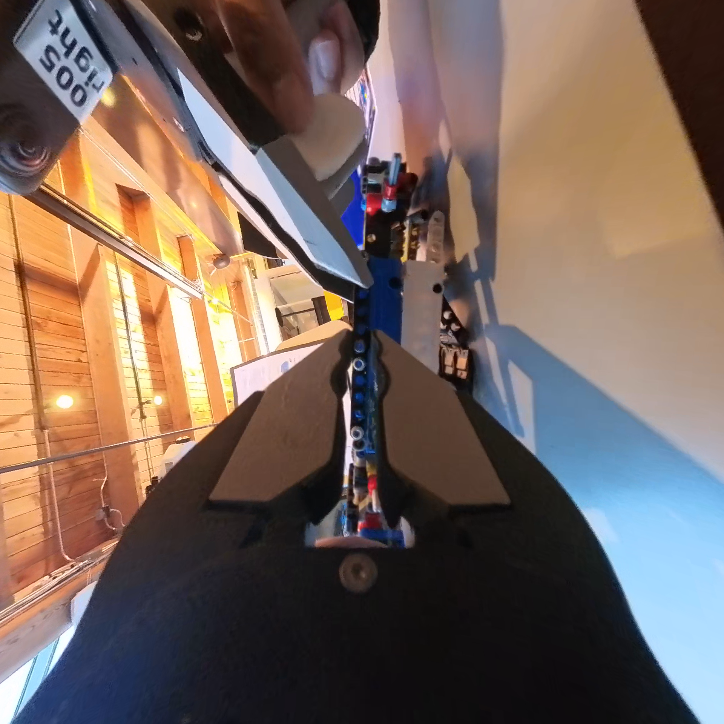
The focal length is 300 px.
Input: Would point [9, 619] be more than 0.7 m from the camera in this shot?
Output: yes
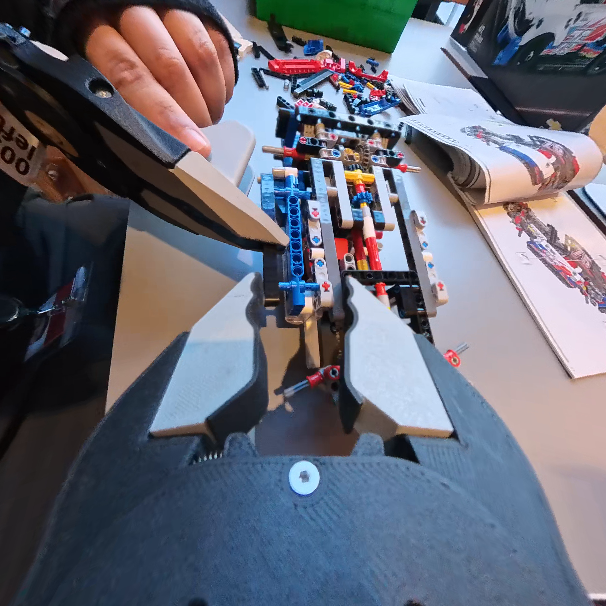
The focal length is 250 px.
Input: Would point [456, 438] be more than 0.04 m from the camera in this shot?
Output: yes
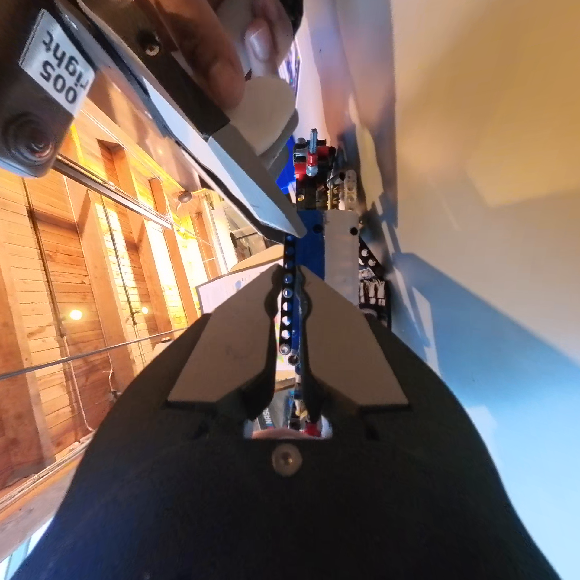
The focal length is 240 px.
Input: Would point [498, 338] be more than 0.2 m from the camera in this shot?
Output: no
